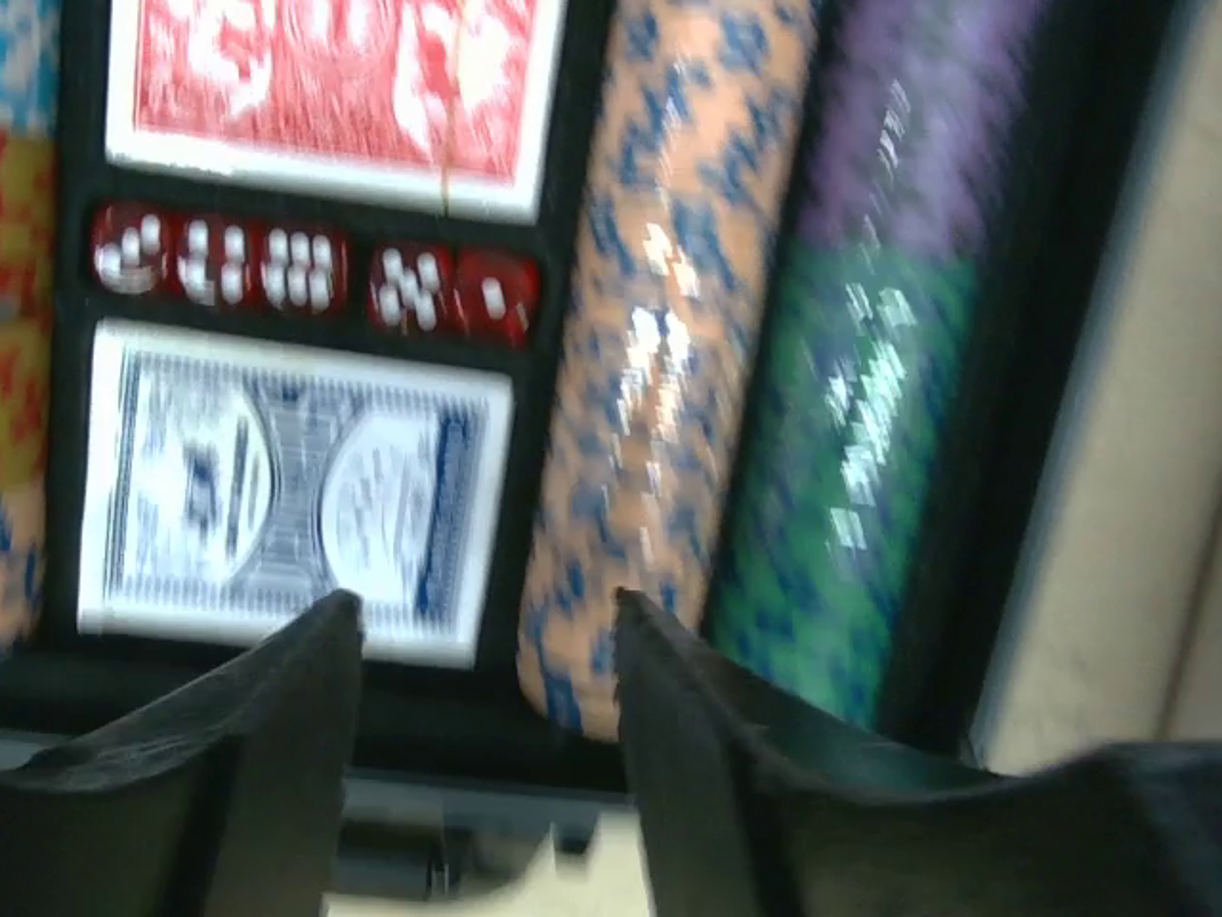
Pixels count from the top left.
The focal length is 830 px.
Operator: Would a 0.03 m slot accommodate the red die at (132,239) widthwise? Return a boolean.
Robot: True
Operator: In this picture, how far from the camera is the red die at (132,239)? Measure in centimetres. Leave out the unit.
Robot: 17
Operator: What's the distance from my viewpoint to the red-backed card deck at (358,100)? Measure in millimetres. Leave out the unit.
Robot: 165
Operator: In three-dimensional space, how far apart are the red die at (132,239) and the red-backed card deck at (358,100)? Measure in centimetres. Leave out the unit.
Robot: 5
